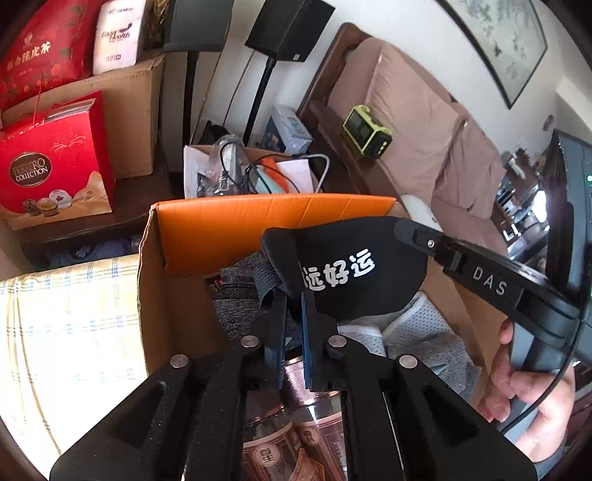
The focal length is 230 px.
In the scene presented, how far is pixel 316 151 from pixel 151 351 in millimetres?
670

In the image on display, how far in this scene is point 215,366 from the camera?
6.5cm

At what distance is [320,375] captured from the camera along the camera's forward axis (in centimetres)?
6.4

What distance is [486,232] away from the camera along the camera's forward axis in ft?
3.962

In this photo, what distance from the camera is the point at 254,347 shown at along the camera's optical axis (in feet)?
0.231

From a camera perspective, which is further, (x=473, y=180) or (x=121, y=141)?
(x=473, y=180)

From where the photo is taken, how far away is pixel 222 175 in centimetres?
44.5

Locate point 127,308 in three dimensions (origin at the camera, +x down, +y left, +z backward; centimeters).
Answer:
(6.1, 14.5, -15.4)

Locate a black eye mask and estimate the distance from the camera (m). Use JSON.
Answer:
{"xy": [351, 274], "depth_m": 0.172}

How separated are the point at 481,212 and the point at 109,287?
1.937 meters

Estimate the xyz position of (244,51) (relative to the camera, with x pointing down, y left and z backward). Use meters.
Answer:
(-0.583, 0.154, -0.524)

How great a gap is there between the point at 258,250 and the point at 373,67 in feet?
2.328

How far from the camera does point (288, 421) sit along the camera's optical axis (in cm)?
11.0

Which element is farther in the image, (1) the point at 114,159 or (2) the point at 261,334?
(1) the point at 114,159

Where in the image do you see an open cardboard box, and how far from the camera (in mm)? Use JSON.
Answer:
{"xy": [273, 221], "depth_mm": 179}

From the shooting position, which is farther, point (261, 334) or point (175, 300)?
point (175, 300)

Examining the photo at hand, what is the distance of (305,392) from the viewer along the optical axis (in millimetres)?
123

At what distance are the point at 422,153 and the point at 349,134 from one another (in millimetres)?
367

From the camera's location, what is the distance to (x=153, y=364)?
8.2 centimetres

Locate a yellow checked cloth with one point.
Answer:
[66, 315]
